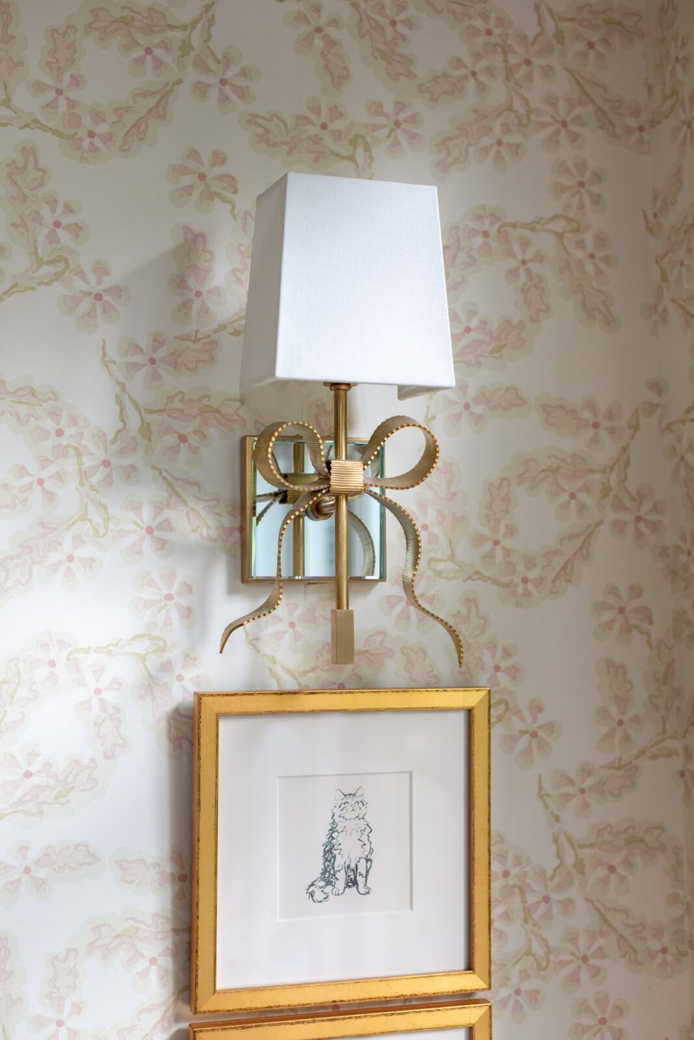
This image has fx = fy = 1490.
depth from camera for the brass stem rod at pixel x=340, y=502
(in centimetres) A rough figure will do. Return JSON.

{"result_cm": 116}

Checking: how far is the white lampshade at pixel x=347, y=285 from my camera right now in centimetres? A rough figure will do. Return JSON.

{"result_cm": 110}

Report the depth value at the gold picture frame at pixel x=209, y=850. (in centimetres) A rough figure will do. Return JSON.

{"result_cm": 117}

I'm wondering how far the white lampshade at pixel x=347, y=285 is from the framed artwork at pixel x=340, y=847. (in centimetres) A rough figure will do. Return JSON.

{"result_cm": 45}

